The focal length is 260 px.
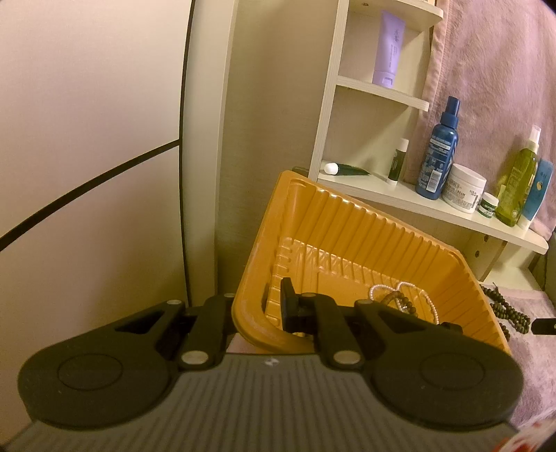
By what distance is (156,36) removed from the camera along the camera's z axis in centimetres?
23.9

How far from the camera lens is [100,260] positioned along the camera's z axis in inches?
10.36

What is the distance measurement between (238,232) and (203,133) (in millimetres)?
207

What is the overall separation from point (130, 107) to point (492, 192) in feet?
1.849

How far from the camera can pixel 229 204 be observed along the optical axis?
1.578 feet

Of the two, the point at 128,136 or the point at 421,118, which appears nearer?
the point at 128,136

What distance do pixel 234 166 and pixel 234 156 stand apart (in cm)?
1.7

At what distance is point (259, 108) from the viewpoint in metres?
0.383

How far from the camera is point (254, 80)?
1.181ft

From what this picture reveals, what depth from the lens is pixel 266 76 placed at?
13.95 inches

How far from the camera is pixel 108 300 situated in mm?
285

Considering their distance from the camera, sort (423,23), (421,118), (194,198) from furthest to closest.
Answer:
(194,198) > (421,118) > (423,23)

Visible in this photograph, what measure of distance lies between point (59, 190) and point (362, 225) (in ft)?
1.062

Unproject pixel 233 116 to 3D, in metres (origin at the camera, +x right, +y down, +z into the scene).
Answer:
(-0.062, -0.170, 0.394)

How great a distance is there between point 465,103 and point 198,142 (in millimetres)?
427

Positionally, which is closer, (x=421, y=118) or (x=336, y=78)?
(x=336, y=78)

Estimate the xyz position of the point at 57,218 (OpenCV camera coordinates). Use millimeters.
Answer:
(-208, -3, 188)

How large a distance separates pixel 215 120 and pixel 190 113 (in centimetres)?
4.4

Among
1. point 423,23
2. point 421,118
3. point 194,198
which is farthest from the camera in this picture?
point 194,198

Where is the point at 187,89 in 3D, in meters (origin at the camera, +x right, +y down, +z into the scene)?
(-0.129, -0.200, 0.346)

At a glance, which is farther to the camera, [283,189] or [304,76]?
[304,76]

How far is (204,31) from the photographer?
29.6cm

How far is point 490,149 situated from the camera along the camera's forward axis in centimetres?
30.0
